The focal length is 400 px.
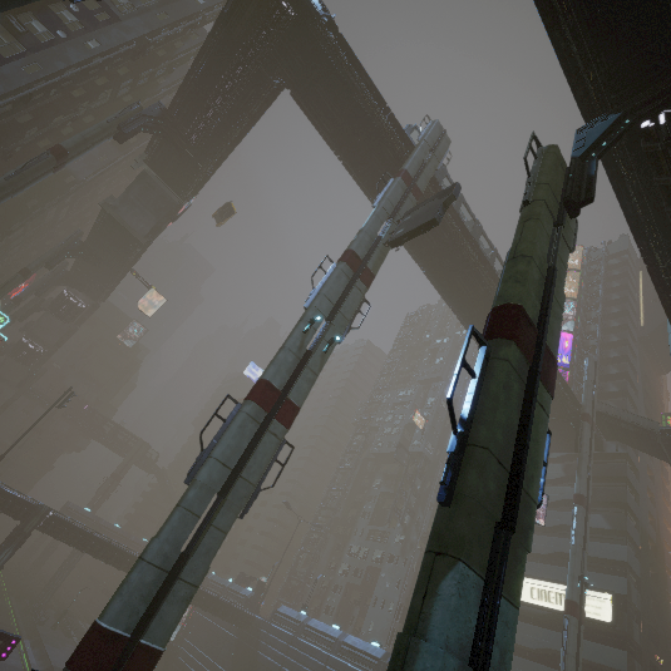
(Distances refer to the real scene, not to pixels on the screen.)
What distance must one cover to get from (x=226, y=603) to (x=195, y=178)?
46.4 metres

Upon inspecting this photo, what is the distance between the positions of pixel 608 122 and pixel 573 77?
2479 millimetres

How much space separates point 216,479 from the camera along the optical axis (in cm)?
1395

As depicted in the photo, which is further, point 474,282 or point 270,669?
point 270,669

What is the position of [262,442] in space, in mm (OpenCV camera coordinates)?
(-2780, 4182, 15436)

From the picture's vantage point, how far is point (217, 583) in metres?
57.5

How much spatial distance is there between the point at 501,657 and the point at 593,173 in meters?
12.4

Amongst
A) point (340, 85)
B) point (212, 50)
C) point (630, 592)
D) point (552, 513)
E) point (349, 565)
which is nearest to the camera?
point (340, 85)

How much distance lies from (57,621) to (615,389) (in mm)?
80437

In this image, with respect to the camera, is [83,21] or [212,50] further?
[83,21]

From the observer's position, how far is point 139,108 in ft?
114

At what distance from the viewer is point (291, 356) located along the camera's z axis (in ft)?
56.7

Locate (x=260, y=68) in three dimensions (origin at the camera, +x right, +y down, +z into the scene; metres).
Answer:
(-5.31, -19.08, 30.60)

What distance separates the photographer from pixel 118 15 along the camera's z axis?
38269mm

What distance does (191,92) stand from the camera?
3447cm

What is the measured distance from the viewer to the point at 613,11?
12098 mm

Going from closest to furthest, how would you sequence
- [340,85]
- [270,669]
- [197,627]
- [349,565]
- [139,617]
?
[139,617] → [340,85] → [270,669] → [197,627] → [349,565]

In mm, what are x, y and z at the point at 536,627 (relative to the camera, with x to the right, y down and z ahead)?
(19692, 28706, 36529)

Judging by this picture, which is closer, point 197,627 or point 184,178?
point 184,178

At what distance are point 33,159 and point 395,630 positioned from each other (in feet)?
201

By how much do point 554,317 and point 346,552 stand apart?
212 feet

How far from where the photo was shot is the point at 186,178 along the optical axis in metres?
41.6

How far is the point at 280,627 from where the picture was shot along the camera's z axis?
143ft
